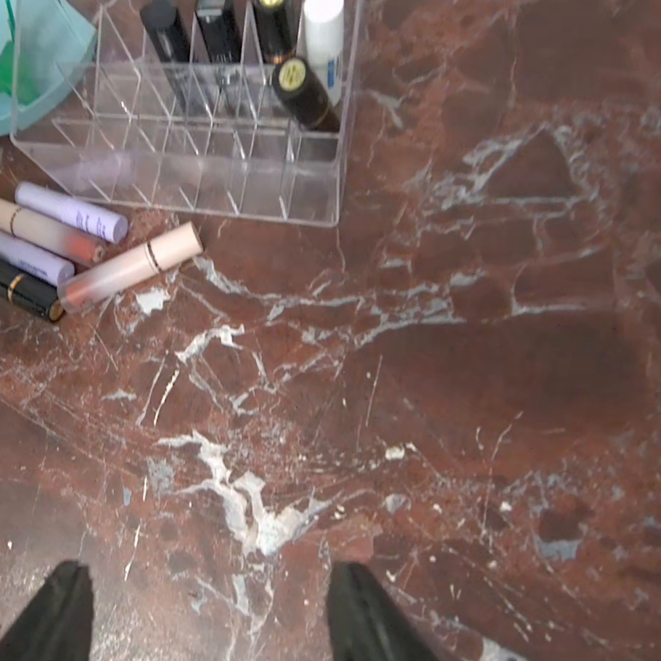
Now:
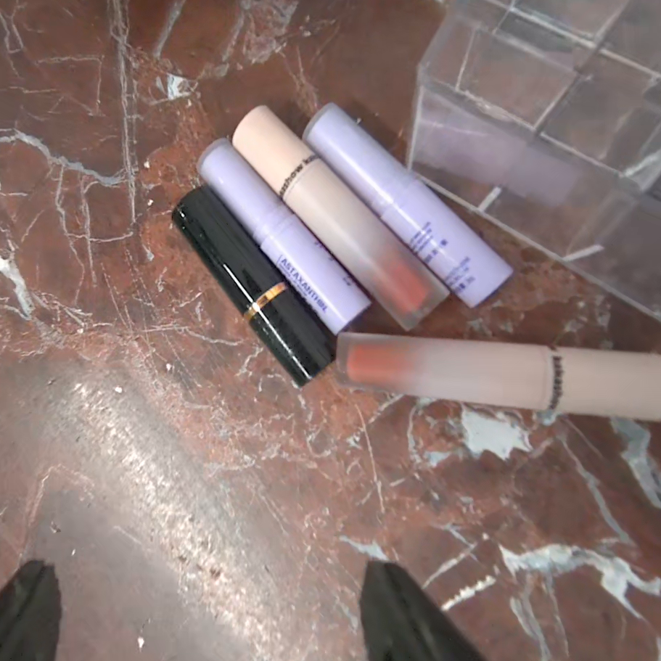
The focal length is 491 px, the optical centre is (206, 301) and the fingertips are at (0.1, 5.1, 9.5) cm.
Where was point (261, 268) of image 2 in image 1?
[8, 273]
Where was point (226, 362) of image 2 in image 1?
[15, 338]
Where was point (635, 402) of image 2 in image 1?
[183, 244]
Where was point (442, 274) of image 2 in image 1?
[95, 233]
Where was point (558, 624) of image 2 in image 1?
[212, 374]
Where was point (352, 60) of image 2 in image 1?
[36, 162]
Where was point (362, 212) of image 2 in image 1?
[50, 221]
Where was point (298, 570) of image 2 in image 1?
[86, 431]
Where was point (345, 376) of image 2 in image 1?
[67, 304]
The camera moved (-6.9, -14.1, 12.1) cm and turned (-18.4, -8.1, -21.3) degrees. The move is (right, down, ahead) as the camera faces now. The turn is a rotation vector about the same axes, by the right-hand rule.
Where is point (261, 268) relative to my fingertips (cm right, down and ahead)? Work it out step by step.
Same point in image 1: (8, 273)
Lens distortion: small
Corrected for the turn = (8, 273) rotated by (18.4, 8.1, 21.3) degrees = (124, 51)
Disparity in y = 51 - 268 = -217 px
Pixels from centre = 51 - 301 = -250 px
Depth = (focal length * move down - pixels from centre * move ahead) / disparity = (491 * (-14.1) - (-250) * 12.1) / (-217) = (-6923.1 - (-3025)) / (-217) = -3898.1 / (-217) = 18.0 cm
Right of the camera = (x - centre x) * depth / focal length = (261 - 206) * 18.0 / 491 = 2.0 cm
Down from the camera = (y - centre y) * depth / focal length = (268 - 301) * 18.0 / 491 = -1.2 cm
From the fingertips = (right, down, depth) - fingertips = (2.0, -1.2, 18.0) - (0.1, 5.1, 9.5) = (1.9, -6.3, 8.5) cm
Would the fingertips close on that exact spot? no
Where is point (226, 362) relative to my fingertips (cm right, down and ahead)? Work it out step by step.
Same point in image 1: (15, 338)
Lens distortion: small
Corrected for the turn = (15, 338) rotated by (18.4, 8.1, 21.3) degrees = (112, 122)
Disparity in y = 122 - 362 = -240 px
Pixels from centre = 122 - 301 = -179 px
Depth = (focal length * move down - pixels from centre * move ahead) / disparity = (491 * (-14.1) - (-179) * 12.1) / (-240) = (-6923.1 - (-2165.9)) / (-240) = -4757.2 / (-240) = 19.8 cm
Right of the camera: about 0.8 cm
Down from the camera: about 2.3 cm
From the fingertips = (right, down, depth) - fingertips = (0.8, 2.3, 19.8) - (0.1, 5.1, 9.5) = (0.7, -2.8, 10.3) cm
Would the fingertips close on that exact spot? no
